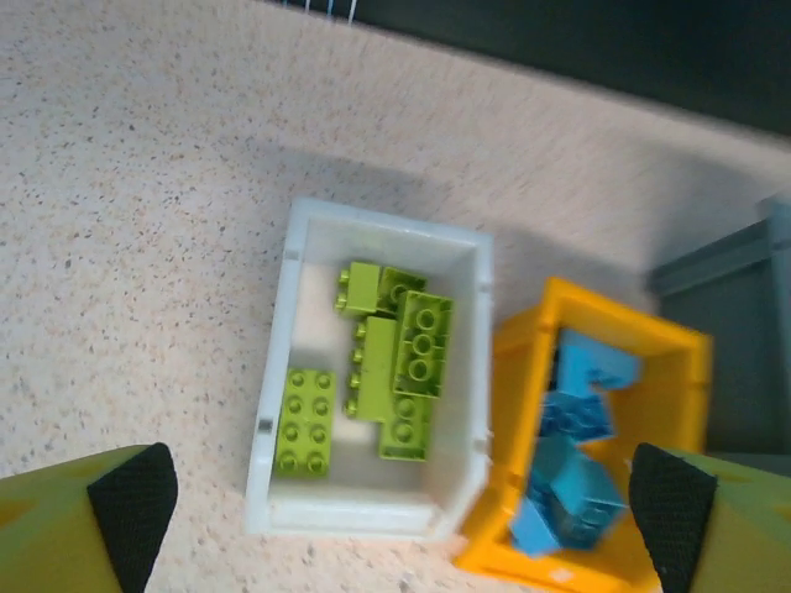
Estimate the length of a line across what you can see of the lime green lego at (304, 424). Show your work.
Actual size ≈ 6.3 cm
Edges: (300, 476), (309, 369)
Size in pixels = √((309 - 300)² + (476 - 369)²) = 107 px
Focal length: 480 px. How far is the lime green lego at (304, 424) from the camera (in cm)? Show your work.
Distance = focal length · actual size / size in pixels = 480 · 6.3 / 107 = 28.3 cm
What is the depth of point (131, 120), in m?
0.335
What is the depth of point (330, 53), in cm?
39.3
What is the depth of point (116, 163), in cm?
32.4
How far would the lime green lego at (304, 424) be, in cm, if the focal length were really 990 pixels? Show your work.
Distance = focal length · actual size / size in pixels = 990 · 6.3 / 107 = 58.3 cm
